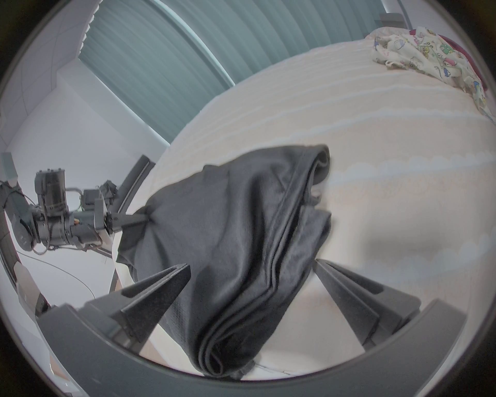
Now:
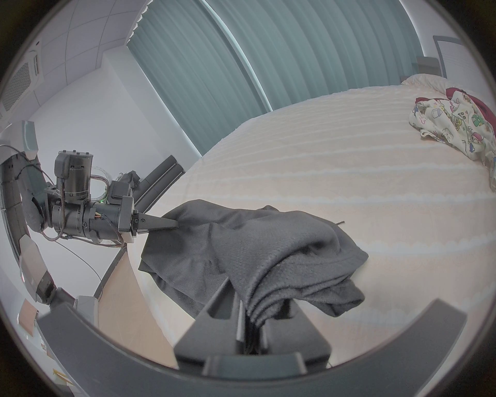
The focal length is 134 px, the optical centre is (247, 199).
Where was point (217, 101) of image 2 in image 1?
[178, 88]
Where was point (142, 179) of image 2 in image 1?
[118, 186]
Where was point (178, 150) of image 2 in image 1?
[148, 148]
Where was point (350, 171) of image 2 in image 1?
[309, 106]
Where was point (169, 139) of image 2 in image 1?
[137, 139]
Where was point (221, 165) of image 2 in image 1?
[183, 145]
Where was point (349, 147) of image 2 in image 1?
[307, 89]
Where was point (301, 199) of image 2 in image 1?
[254, 146]
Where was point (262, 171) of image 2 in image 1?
[219, 136]
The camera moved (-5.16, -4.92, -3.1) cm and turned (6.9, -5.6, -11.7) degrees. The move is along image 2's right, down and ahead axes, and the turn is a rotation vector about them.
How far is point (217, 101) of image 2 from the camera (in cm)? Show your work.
Match in image 1: (178, 88)
Lens distortion: too large to triangulate
Estimated depth: about 149.5 cm
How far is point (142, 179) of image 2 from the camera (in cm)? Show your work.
Match in image 1: (118, 186)
Lens distortion: too large to triangulate
Estimated depth: about 171.8 cm
